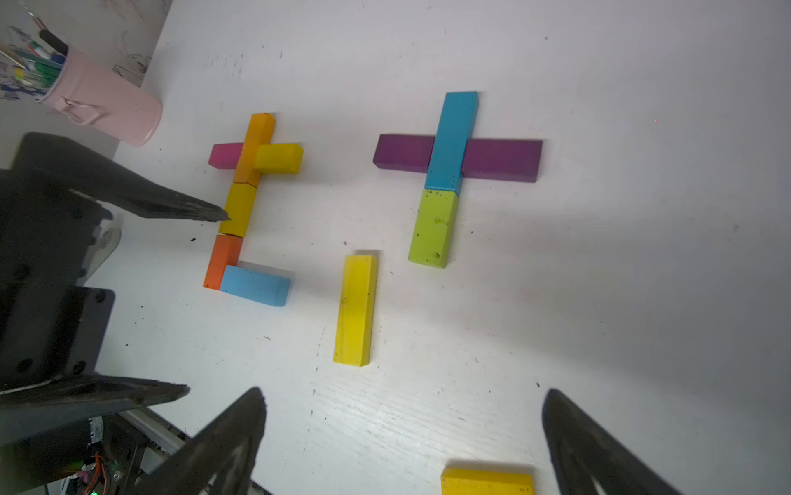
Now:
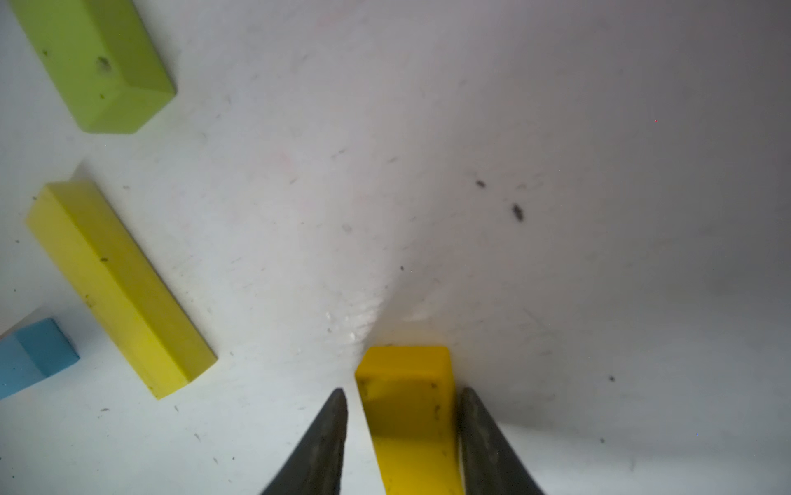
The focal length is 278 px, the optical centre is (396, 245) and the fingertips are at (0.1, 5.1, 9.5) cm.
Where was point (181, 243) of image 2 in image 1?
[397, 308]
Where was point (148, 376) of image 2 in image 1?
[340, 348]
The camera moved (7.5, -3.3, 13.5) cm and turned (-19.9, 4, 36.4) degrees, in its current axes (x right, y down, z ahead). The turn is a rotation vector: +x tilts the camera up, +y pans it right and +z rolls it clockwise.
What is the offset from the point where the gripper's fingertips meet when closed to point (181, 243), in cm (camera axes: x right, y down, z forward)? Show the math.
In image 1: (397, 308)
Lens distortion: small
Without the rotation = (397, 308) rotated by (19.9, -4, -36.4) degrees = (386, 210)
Disparity in x = 386 - 181 = 205 px
Pixels from centre = 386 - 396 = -10 px
Depth = (focal length * move right - pixels from centre * move ahead) / disparity = (278 * 7.5 - (-10) * 13.5) / 205 = (2085 - (-135)) / 205 = 2220 / 205 = 10.8 cm
Right of the camera = (x - centre x) * depth / focal length = (181 - 396) * 10.8 / 278 = -8.4 cm
Down from the camera = (y - centre y) * depth / focal length = (243 - 245) * 10.8 / 278 = -0.1 cm
From the fingertips = (right, down, depth) - fingertips = (-8.4, -0.1, 10.8) - (0.1, 5.1, 9.5) = (-8.5, -5.2, 1.3) cm
Would closing now pinch that exact spot? no
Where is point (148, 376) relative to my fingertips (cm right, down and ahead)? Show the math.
In image 1: (340, 348)
Lens distortion: small
Without the rotation = (340, 348) rotated by (19.9, -4, -36.4) degrees = (365, 271)
Disparity in x = 365 - 148 = 217 px
Pixels from centre = 365 - 396 = -31 px
Depth = (focal length * move right - pixels from centre * move ahead) / disparity = (278 * 7.5 - (-31) * 13.5) / 217 = (2085 - (-418.5)) / 217 = 2503.5 / 217 = 11.5 cm
Right of the camera ~ -10.3 cm
Down from the camera ~ 5.1 cm
From the fingertips = (right, down, depth) - fingertips = (-10.3, 5.1, 11.5) - (0.1, 5.1, 9.5) = (-10.4, 0.0, 2.0) cm
Would closing now pinch that exact spot? no
